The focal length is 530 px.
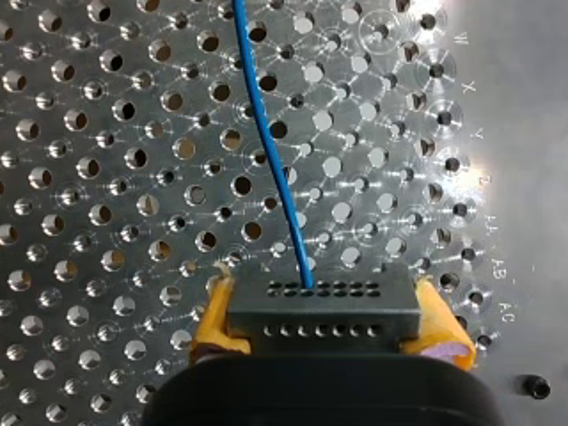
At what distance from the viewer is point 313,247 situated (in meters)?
0.230

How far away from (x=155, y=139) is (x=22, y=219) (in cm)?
6.5

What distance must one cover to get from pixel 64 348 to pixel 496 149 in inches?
8.02

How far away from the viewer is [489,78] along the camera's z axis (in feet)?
0.733

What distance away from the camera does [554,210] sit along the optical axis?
22.8 centimetres

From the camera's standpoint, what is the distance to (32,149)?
228 mm

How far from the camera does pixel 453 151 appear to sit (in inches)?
8.89

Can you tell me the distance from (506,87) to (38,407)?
0.243 metres

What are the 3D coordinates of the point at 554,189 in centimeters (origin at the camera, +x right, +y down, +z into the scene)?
(11.7, -1.0, 22.7)

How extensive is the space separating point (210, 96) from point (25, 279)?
0.110m

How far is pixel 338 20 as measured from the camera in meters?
0.222

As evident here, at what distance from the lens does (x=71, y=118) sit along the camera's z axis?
229 mm

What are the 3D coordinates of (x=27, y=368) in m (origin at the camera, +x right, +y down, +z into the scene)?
(-0.110, 0.067, 0.236)

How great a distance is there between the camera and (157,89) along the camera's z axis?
0.739ft

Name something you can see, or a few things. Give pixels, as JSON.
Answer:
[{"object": "blue cable", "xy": [268, 141]}, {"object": "dark grey connector", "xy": [327, 309]}]
